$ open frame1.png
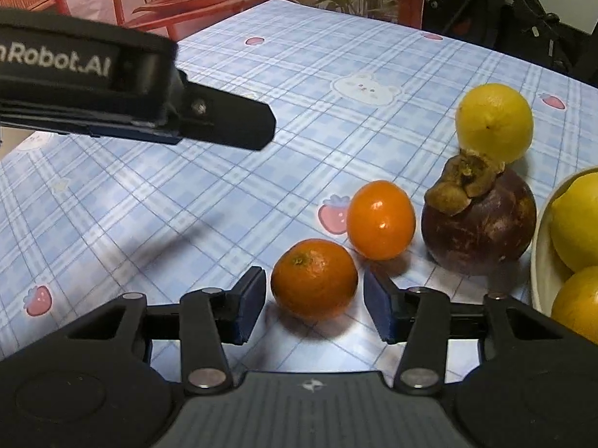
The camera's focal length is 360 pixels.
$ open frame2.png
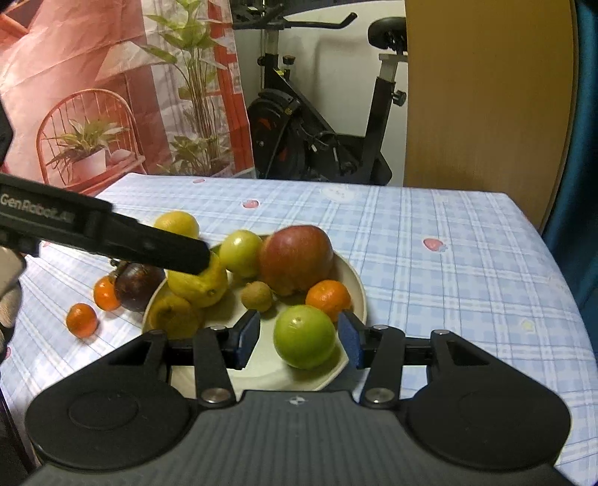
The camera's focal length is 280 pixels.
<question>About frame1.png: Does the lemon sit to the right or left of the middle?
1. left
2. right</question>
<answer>2.</answer>
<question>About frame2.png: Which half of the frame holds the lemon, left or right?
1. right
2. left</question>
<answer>2.</answer>
